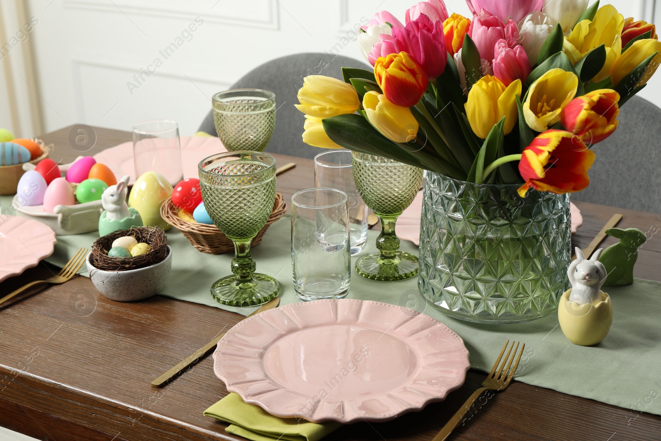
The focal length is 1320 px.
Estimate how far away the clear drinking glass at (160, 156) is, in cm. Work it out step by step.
Edge pixels: (171, 121), (171, 185)
True size ≈ 9.5 cm
Size in the image = 185 - 121 = 64 px
Distance = focal length × true size / size in the image = 1320 × 9.5 / 64 = 195.9 cm
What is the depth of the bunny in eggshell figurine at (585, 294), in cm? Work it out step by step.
Edge pixels: (577, 247), (576, 344)
True size ≈ 11.2 cm
Size in the image = √((577 - 576)² + (344 - 247)²) = 97 px
Distance = focal length × true size / size in the image = 1320 × 11.2 / 97 = 152.4 cm
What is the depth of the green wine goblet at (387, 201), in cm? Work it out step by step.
Edge pixels: (385, 157), (385, 280)
True size ≈ 15.7 cm
Size in the image = 280 - 157 = 123 px
Distance = focal length × true size / size in the image = 1320 × 15.7 / 123 = 168.5 cm
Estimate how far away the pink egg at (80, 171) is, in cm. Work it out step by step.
Edge pixels: (67, 181), (94, 159)
True size ≈ 5.2 cm
Size in the image = √((94 - 67)² + (181 - 159)²) = 35 px
Distance = focal length × true size / size in the image = 1320 × 5.2 / 35 = 196.1 cm
